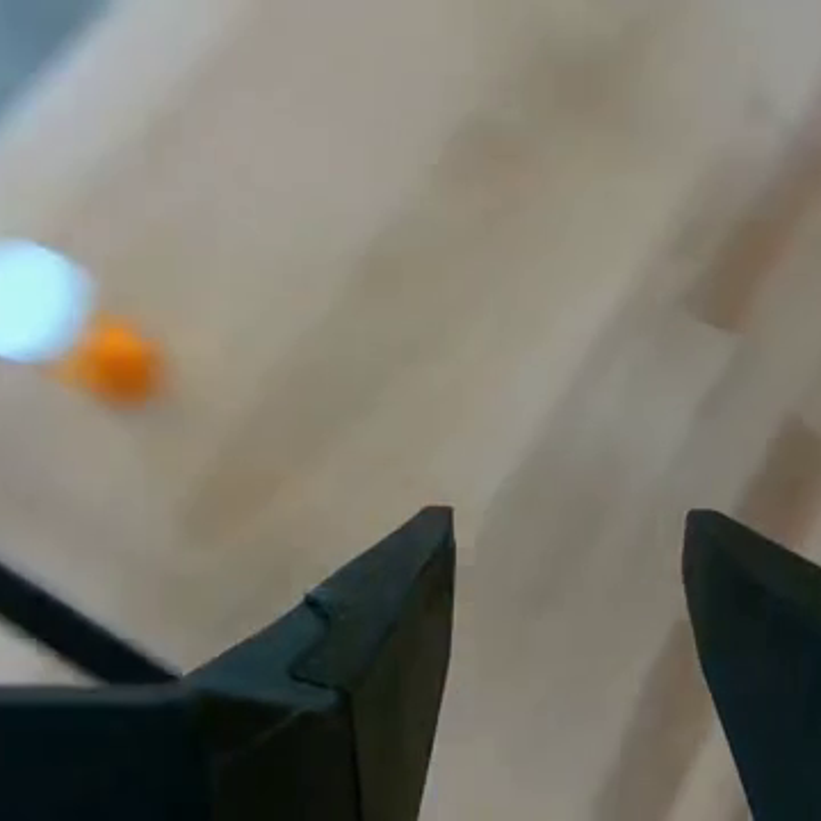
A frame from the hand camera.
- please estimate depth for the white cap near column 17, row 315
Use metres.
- I'd say 0.176 m.
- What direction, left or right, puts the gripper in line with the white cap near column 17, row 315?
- Confirmed: left.
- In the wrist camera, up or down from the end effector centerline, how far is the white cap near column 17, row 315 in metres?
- 0.018 m up in the wrist view.
